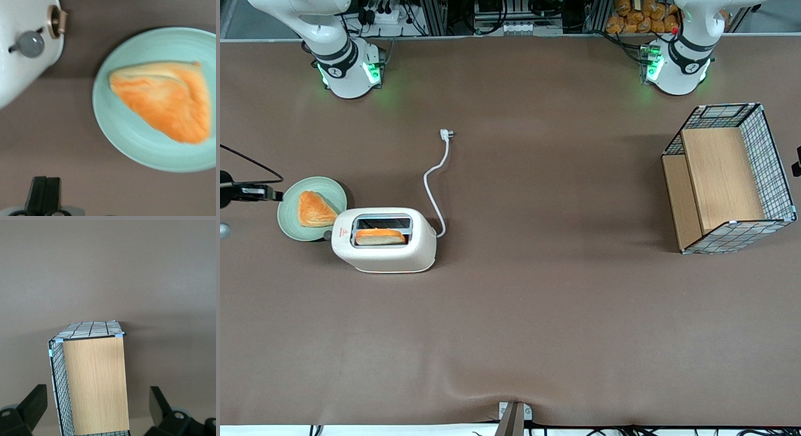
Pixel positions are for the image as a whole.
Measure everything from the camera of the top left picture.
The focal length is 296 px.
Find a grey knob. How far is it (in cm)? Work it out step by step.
Pixel: (30, 44)
Edge pixels: (21, 34), (40, 53)
Size in pixels = sqrt((40 - 21)**2 + (53 - 34)**2) = 27 px
True size ~ 2.3 cm
Distance = focal length * true size / size in pixels = 296 * 2.3 / 27 = 25.2 cm
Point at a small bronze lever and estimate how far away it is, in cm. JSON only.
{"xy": [59, 21], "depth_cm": 33.8}
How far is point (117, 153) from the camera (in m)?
0.443
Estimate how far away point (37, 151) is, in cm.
48.8
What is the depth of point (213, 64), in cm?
34.3
